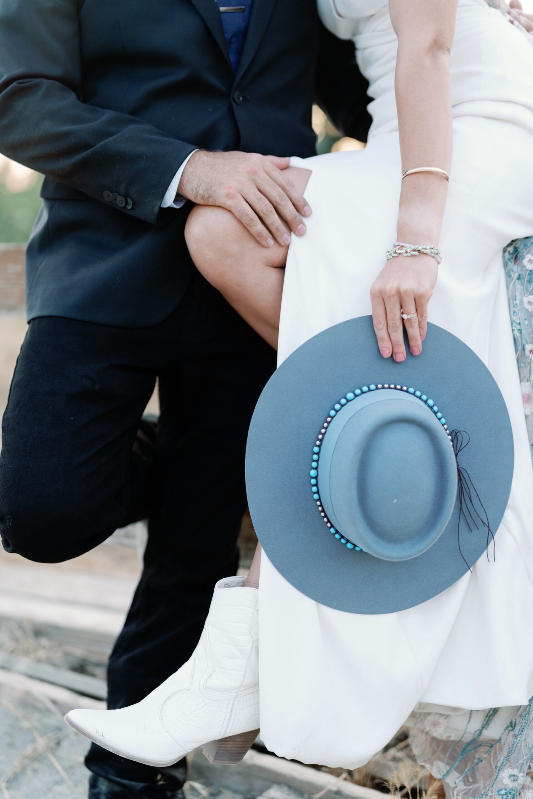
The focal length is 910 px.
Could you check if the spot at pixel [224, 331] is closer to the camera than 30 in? no
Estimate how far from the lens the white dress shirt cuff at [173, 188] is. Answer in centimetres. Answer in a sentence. The z-distance from the camera to the white dress shirt cuff at [173, 188] is 130.2 cm.
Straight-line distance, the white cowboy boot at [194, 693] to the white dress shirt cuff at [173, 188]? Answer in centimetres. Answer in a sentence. The estimated distance from the white dress shirt cuff at [173, 188] to the white cowboy boot at [194, 693] is 70.0 cm.
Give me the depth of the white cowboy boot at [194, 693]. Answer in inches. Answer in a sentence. The white cowboy boot at [194, 693] sits 47.2 in from the camera.
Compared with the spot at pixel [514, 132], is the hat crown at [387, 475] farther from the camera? no
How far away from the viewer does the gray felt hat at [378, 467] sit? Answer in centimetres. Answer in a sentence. Looking through the camera, the gray felt hat at [378, 467] is about 107.1 cm away.
